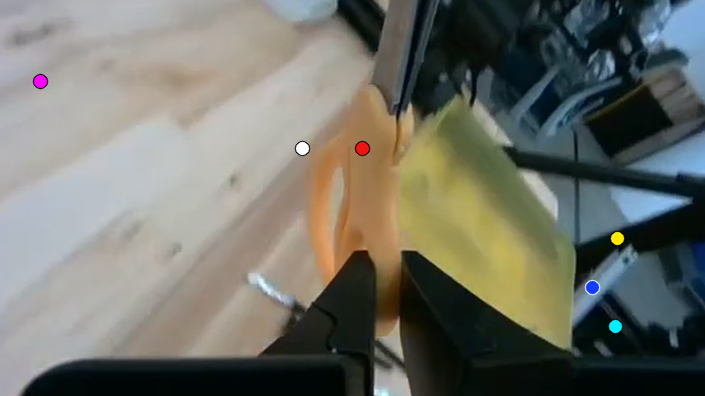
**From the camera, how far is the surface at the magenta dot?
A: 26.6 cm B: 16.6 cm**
A

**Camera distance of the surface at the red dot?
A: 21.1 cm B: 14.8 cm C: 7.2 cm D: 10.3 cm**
D

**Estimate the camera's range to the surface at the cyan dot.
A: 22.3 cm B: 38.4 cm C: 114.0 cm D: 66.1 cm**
D

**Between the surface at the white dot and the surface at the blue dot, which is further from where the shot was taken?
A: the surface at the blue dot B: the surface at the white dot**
A

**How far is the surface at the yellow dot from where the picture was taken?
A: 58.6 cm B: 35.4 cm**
A

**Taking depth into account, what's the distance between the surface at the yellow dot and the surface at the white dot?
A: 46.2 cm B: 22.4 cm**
A

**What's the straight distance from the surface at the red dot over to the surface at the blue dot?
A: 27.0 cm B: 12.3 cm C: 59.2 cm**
C

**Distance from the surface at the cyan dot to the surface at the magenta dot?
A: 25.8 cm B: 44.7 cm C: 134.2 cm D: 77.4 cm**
D

